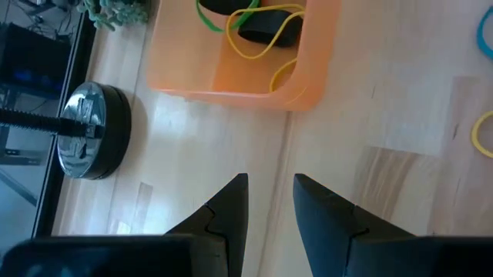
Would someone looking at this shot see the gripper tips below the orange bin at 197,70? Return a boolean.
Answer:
True.
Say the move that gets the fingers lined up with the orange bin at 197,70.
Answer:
Approximately 6.0 cm to the left and 3.7 cm up.
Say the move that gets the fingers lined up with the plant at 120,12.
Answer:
Approximately 16.4 cm to the left and 9.8 cm up.
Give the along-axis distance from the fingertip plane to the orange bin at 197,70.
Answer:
Approx. 15.1 cm.
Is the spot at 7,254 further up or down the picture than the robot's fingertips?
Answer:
In the picture, the spot at 7,254 appears further down.
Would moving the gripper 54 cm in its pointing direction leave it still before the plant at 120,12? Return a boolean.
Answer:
False
